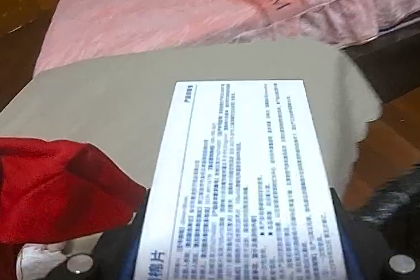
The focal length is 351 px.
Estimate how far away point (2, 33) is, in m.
3.14
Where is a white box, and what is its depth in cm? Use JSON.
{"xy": [240, 194], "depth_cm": 10.0}
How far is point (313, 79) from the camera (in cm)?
42.7
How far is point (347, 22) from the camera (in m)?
0.91
